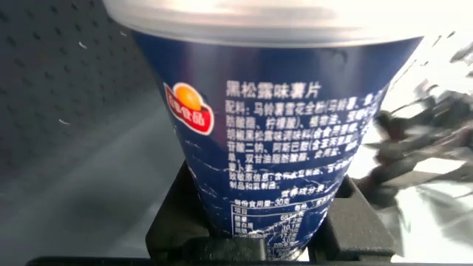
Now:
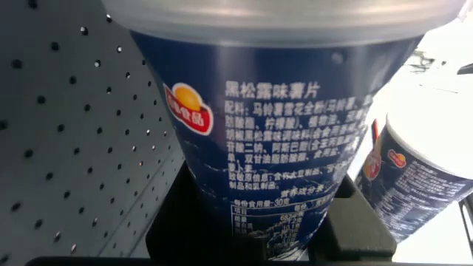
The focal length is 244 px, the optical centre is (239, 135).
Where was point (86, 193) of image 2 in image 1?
[23, 113]
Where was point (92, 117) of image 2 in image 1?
[43, 63]
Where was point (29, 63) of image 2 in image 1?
[7, 15]
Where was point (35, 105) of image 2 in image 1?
[4, 40]
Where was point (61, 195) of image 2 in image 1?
[4, 106]
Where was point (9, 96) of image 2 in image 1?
out of view
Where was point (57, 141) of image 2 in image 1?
[12, 68]
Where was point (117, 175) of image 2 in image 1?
[53, 112]
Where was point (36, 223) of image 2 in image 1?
out of view
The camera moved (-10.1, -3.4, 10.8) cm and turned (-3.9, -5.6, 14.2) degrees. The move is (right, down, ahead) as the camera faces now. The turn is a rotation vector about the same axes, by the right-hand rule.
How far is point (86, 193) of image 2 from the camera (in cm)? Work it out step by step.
Same point in image 1: (23, 113)
Lens distortion: too large to triangulate
Depth by eye: about 20.1 cm
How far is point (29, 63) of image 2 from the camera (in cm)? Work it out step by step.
Same point in image 1: (7, 15)
Lens distortion: too large to triangulate
Depth by eye: about 13.7 cm
